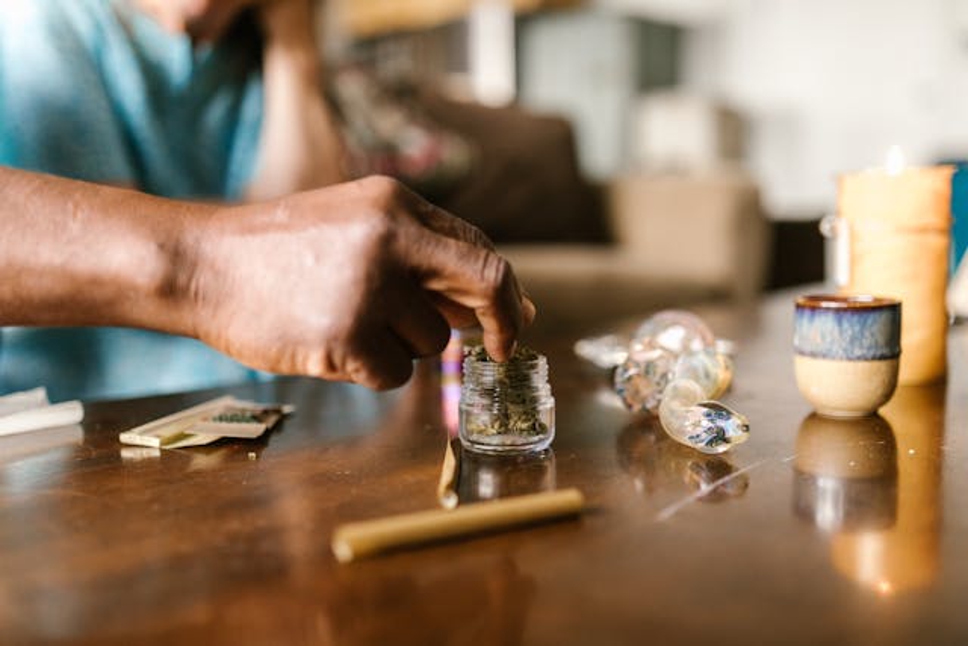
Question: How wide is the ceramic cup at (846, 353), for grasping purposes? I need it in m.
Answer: 0.061

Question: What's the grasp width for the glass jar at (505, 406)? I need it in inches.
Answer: 1.9

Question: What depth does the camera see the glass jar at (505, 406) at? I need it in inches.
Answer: 28.3

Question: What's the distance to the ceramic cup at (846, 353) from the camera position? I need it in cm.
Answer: 77.1

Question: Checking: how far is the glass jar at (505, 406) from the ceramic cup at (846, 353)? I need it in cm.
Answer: 20.6

